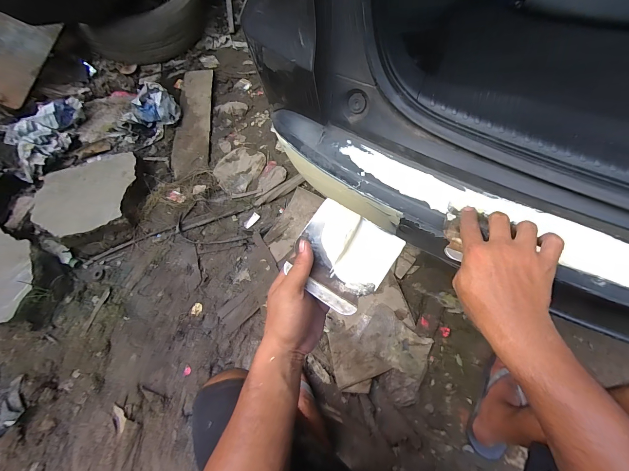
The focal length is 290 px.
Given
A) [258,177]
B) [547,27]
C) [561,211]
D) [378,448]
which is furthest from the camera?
[258,177]

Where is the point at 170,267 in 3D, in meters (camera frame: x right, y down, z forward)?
(-0.528, 0.119, 1.056)

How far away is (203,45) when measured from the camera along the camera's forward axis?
165.6 centimetres

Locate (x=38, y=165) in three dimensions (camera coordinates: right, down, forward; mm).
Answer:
(-1094, -279, 1142)

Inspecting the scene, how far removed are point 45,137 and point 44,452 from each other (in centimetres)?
112.2

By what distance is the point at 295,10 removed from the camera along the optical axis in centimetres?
37.4

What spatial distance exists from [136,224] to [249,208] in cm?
42.4

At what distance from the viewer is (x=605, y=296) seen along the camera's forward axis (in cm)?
36.0

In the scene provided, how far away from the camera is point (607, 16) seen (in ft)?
1.701

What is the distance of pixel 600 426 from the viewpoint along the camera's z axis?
0.833ft

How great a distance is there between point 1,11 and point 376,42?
5.591ft

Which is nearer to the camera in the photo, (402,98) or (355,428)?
(402,98)

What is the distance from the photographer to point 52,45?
131.6 centimetres

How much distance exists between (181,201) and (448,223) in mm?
1059

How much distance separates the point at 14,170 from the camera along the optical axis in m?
1.136

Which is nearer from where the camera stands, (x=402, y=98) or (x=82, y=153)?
(x=402, y=98)

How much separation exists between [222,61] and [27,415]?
169.2cm

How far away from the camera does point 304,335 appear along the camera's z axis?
326 mm

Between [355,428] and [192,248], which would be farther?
[192,248]

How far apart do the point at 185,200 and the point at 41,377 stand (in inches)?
27.78

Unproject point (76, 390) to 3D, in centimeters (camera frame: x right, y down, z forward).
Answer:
(-70.9, 46.2, 85.8)

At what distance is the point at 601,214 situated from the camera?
361mm

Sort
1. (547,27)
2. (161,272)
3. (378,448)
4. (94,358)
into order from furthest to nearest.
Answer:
(161,272)
(94,358)
(378,448)
(547,27)
